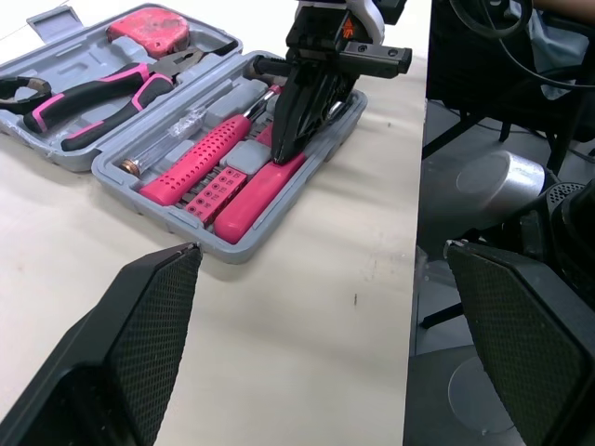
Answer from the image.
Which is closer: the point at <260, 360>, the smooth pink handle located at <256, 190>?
The point at <260, 360>

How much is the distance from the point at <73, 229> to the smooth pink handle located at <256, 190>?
11.4 cm

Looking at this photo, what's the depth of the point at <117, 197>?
22.7 cm

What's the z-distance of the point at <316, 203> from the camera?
25.8 cm

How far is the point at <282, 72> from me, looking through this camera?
27.2 cm

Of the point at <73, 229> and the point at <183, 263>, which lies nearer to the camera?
The point at <183, 263>

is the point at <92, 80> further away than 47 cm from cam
No

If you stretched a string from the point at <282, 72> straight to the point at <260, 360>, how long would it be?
20.1 cm

